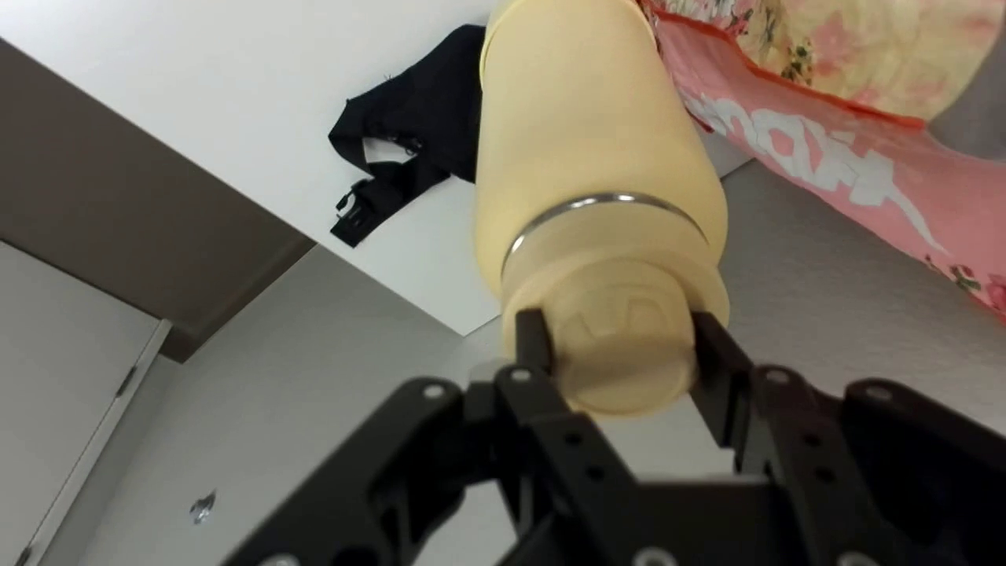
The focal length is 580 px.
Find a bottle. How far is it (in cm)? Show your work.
Location: (589, 118)
Edges: (476, 210), (727, 207)
Apparent size = √((727 − 476)² + (210 − 207)²) = 251 px
True size ≈ 8.3 cm
Depth = focal length × true size / apparent size = 580 × 8.3 / 251 = 19.2 cm
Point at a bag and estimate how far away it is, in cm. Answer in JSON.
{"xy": [833, 158], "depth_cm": 34.1}
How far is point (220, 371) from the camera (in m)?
1.77
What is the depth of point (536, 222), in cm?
17.7
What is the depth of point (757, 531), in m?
0.09
